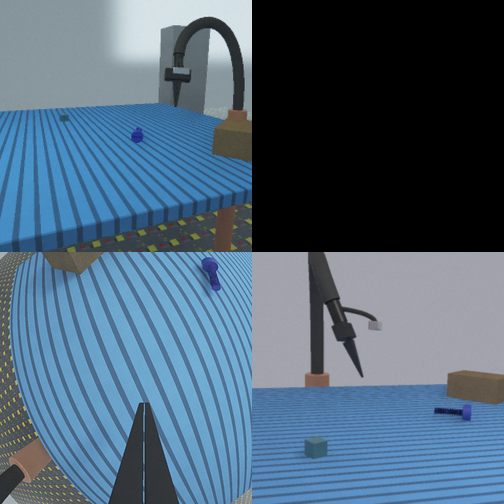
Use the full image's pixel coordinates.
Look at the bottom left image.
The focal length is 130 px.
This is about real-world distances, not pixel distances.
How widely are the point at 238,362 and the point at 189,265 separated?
0.791ft

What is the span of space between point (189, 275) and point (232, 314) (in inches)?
4.87

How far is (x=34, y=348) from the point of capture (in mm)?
212

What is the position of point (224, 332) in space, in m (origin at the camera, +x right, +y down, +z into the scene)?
(0.185, -0.089, 0.185)

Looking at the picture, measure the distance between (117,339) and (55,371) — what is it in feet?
0.403

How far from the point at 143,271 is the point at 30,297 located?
26.9 cm

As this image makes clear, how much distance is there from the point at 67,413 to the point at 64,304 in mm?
204

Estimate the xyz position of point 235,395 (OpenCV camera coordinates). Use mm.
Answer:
(211, 36, 186)

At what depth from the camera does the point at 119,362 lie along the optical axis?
0.200 metres

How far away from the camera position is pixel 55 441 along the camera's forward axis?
21.4 cm

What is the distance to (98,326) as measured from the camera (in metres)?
0.201

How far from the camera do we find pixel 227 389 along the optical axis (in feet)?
0.614

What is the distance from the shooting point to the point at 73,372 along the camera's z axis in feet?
0.676

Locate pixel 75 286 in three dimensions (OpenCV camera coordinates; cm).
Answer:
(-11.1, -18.2, 20.3)

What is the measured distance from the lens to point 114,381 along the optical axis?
0.202 m

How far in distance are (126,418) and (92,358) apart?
11.1 centimetres

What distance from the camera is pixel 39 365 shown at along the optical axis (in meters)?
0.211

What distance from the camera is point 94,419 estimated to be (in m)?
0.206
